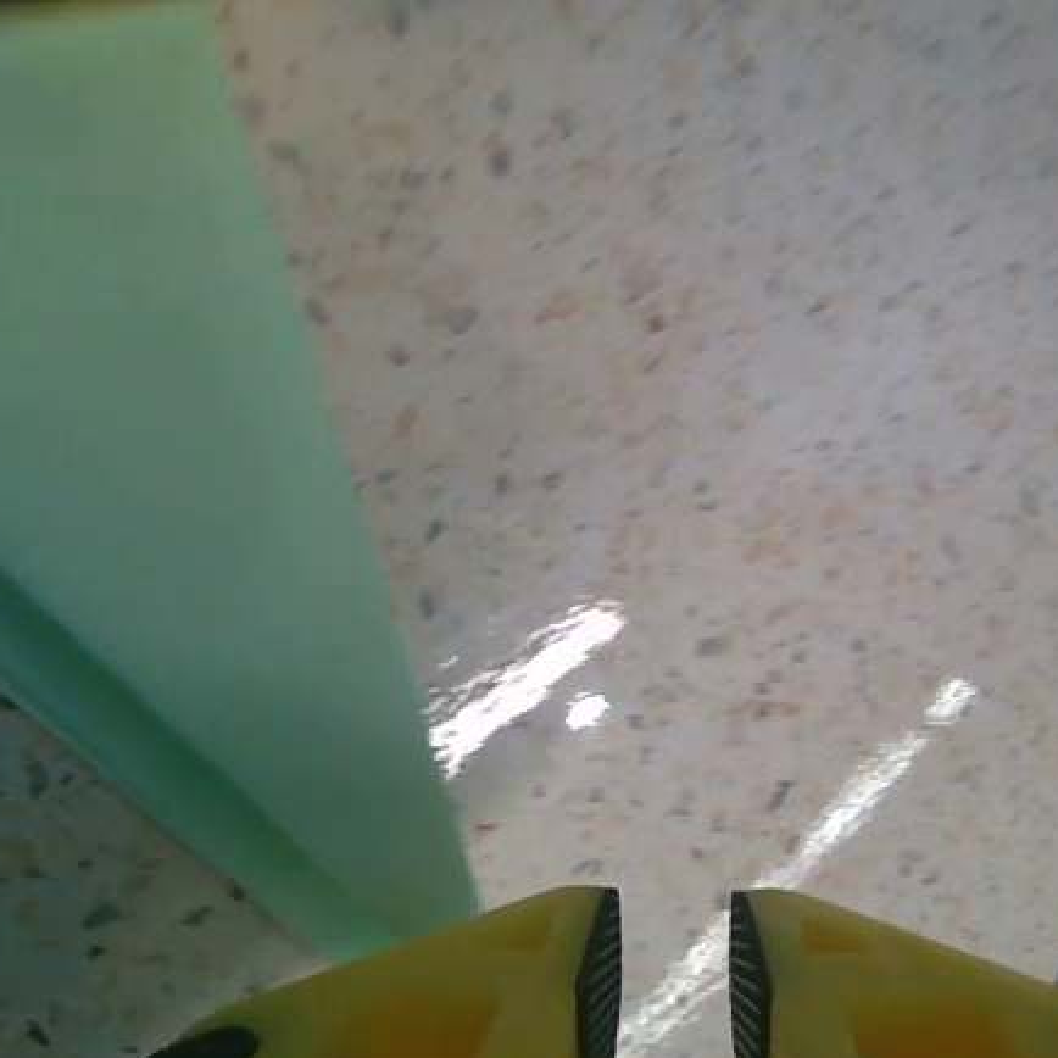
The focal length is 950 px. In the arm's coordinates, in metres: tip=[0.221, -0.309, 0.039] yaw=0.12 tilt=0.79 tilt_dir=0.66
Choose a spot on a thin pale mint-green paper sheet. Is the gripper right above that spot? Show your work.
Thin pale mint-green paper sheet: pixel (123, 525)
Spot straight below the gripper: (515, 843)
Gap right in the picture: about -0.040 m
Gap up in the picture: about 0.040 m
Picture right, in the arm's axes = (cos(yaw), sin(yaw)) = (cos(0.12), sin(0.12)) = (0.993, 0.120)
Picture up, in the arm's axes = (-sin(yaw), cos(yaw)) = (-0.120, 0.993)
Move = gap right * picture right + gap up * picture up = -0.040 * (0.993, 0.120) + 0.040 * (-0.120, 0.993) = (-0.045, 0.035) m
Goal = tip + move = (0.221, -0.309) + (-0.045, 0.035) = (0.176, -0.274) m
Distance to move = sqrt((-0.045)^2 + 0.035^2) = 0.057 m
Lined up (within 0.02 m)? 0.057 >= 0.02, so no
